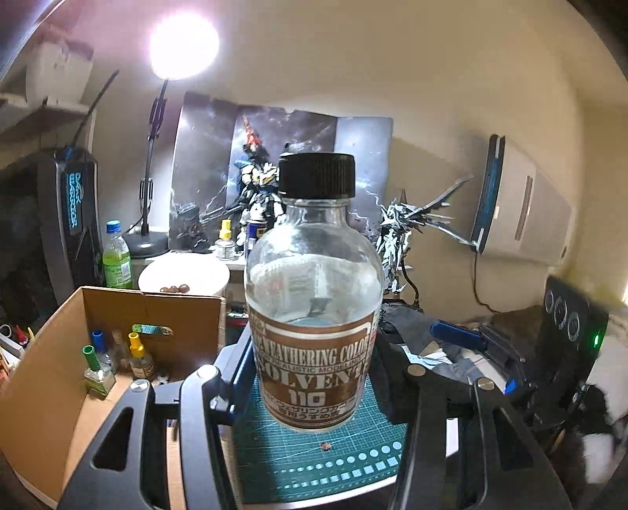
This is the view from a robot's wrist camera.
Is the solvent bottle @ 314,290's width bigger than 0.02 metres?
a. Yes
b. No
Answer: a
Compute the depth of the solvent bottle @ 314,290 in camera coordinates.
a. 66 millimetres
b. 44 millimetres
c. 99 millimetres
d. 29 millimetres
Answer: a
